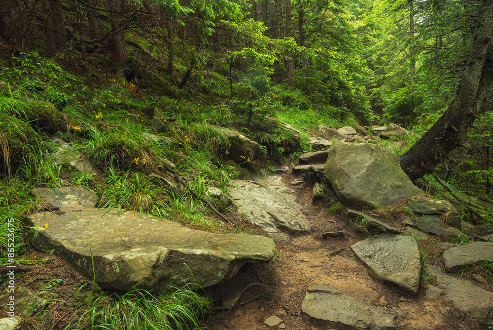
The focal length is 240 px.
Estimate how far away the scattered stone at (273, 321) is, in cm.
305.7
